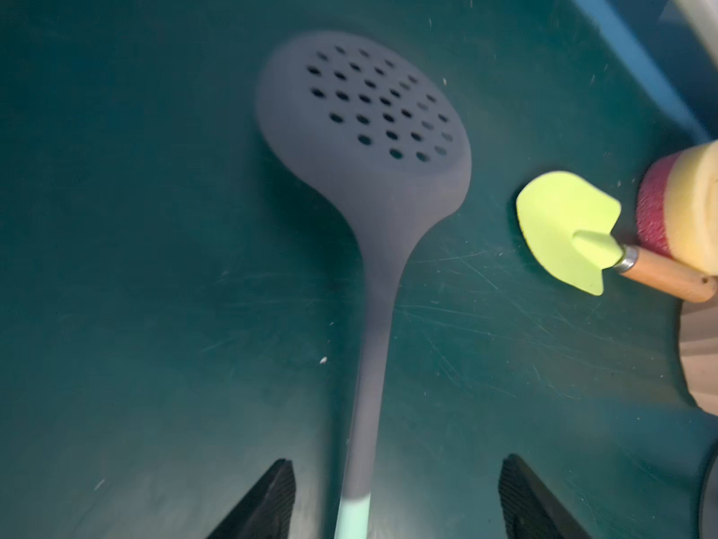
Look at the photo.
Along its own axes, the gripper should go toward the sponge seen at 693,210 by 22 cm right and 4 cm up.
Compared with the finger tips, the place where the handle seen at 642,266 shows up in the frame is higher.
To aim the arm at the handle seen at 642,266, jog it 19 cm right and 0 cm up.
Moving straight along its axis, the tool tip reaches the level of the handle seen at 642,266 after 15 cm.
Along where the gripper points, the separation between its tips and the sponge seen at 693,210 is 16 cm.
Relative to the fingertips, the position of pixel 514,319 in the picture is higher.
